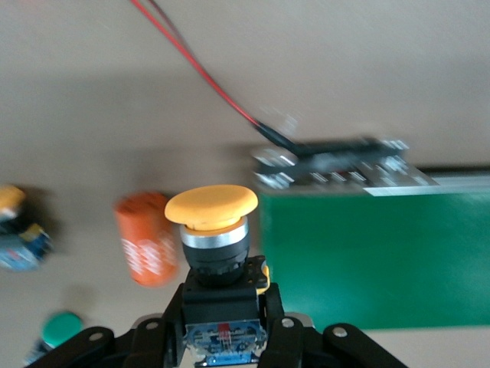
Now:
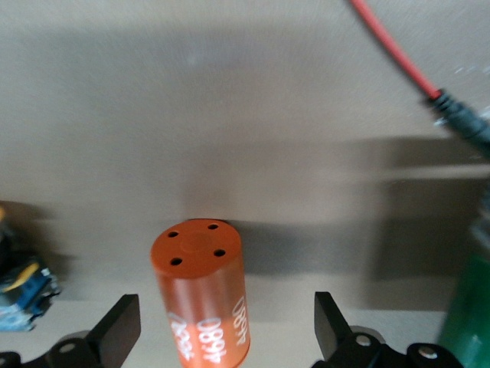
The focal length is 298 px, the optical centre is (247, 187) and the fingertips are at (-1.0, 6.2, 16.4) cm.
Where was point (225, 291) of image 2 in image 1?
[156, 225]
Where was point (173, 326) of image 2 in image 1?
[128, 251]
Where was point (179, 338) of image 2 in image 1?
[129, 255]
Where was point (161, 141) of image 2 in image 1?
[119, 147]
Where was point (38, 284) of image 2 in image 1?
[42, 241]
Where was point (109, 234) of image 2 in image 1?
[89, 205]
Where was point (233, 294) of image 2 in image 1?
[161, 229]
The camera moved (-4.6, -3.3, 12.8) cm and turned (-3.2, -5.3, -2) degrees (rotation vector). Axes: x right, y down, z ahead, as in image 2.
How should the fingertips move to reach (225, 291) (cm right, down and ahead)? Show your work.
Same point in image 1: (156, 225)
Lens distortion: small
Corrected for the turn = (156, 225) rotated by (3.2, 5.3, 2) degrees = (185, 205)
Disparity in y = 205 - 291 = -86 px
Pixels from centre = 205 - 187 = 18 px
Depth = (focal length · move down - pixels from centre · move ahead) / disparity = (298 · (-3.3) - 18 · 12.8) / (-86) = (-983.4 - 230.4) / (-86) = -1213.8 / (-86) = 14.1 cm
Right of the camera = (x - centre x) · depth / focal length = (225 - 247) · 14.1 / 298 = -1.0 cm
Down from the camera = (y - centre y) · depth / focal length = (291 - 187) · 14.1 / 298 = 4.9 cm
Offset = (right, down, depth) - fingertips = (-1.0, 4.9, 14.1) - (-1.0, 6.2, 16.4) = (0.0, -1.3, -2.3) cm
Between the fingers? maybe
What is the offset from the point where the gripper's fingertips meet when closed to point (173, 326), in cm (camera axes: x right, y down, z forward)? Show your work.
Same point in image 1: (128, 251)
Lens distortion: small
Corrected for the turn = (128, 251) rotated by (3.2, 5.3, 2) degrees = (158, 228)
Disparity in y = 228 - 326 = -98 px
Pixels from centre = 228 - 187 = 41 px
Depth = (focal length · move down - pixels from centre · move ahead) / disparity = (298 · (-3.3) - 41 · 12.8) / (-98) = (-983.4 - 524.8) / (-98) = -1508.2 / (-98) = 15.4 cm
Right of the camera = (x - centre x) · depth / focal length = (173 - 247) · 15.4 / 298 = -3.8 cm
Down from the camera = (y - centre y) · depth / focal length = (326 - 187) · 15.4 / 298 = 7.2 cm
Offset = (right, down, depth) - fingertips = (-3.8, 7.2, 15.4) - (-1.0, 6.2, 16.4) = (-2.8, 1.0, -1.0) cm
Between the fingers? maybe
